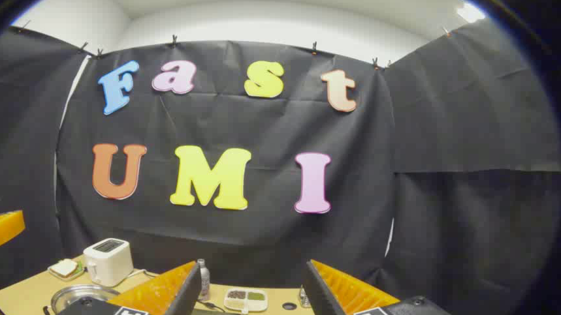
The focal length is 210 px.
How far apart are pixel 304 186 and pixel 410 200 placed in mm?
493

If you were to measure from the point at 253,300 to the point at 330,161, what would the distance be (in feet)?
2.391

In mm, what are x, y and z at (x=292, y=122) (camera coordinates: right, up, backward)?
(62, 189, -1000)

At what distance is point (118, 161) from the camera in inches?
32.81

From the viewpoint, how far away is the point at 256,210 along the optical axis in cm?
89.0

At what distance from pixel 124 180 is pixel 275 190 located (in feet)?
2.445

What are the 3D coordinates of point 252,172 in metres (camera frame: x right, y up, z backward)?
(-0.124, -0.075, -0.930)

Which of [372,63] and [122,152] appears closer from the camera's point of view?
[122,152]

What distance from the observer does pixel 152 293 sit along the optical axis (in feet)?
0.242

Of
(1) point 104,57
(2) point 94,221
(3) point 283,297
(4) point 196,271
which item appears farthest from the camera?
(1) point 104,57

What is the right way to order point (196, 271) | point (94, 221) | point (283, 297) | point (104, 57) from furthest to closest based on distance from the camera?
1. point (104, 57)
2. point (94, 221)
3. point (283, 297)
4. point (196, 271)

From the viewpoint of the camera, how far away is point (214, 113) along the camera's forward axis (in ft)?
3.224

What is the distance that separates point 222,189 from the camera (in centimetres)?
89.8

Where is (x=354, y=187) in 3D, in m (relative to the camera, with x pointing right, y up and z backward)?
(0.344, -0.146, -0.924)

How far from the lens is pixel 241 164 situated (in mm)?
933

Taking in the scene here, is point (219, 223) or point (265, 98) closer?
point (219, 223)

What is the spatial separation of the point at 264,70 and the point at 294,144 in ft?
1.688

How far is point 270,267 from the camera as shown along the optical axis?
0.842 metres

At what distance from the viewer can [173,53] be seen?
1.021 metres

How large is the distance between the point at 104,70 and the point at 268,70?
1.085 m

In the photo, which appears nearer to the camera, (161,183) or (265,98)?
(161,183)

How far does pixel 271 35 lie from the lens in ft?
3.922

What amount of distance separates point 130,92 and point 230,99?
1.945 feet
